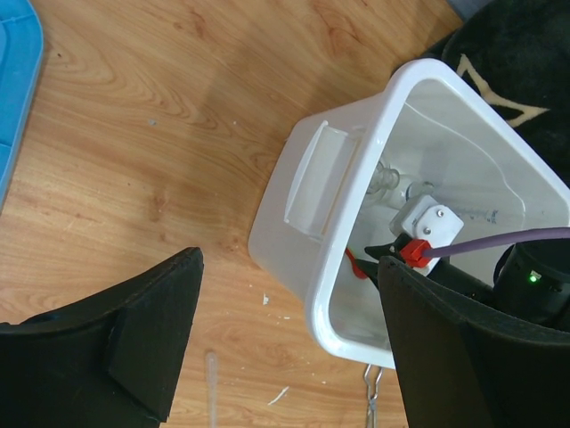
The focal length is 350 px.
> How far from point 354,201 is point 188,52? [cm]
23.0cm
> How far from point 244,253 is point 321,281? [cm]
18.0cm
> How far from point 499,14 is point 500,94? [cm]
8.8cm
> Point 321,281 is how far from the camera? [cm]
23.2cm
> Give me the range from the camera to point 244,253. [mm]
397mm
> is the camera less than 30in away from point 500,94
yes
